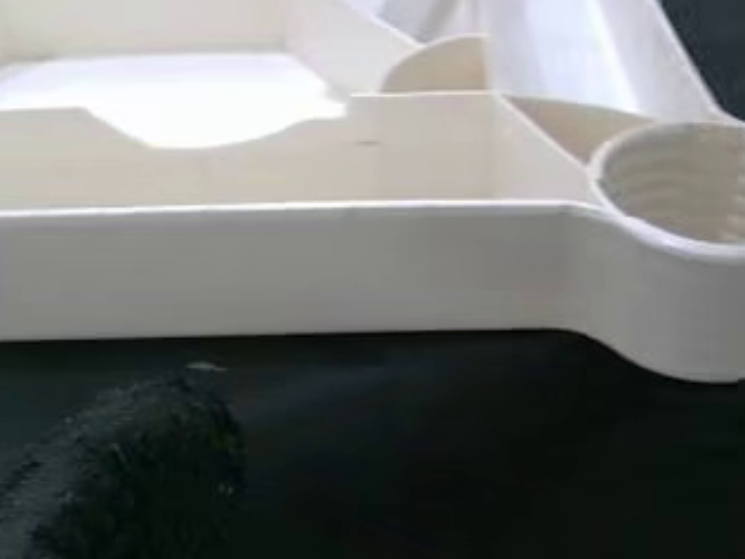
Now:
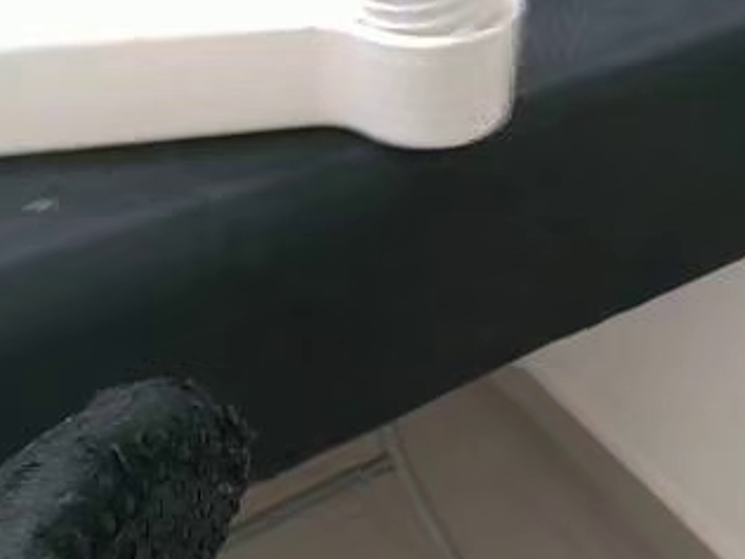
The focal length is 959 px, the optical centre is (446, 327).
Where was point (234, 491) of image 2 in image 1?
on the gripper
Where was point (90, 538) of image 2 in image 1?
on the gripper
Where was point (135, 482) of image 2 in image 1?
on the gripper
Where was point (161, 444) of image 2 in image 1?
on the gripper
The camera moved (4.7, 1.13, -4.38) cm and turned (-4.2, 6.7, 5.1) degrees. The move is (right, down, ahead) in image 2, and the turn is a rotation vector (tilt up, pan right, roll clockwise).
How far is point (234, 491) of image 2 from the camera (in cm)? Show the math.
Match in image 1: it moves with the camera, so can't triangulate
Depth by eye ~ 10.1 cm
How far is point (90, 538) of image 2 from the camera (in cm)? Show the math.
Match in image 1: it moves with the camera, so can't triangulate
Depth by eye ~ 6.9 cm
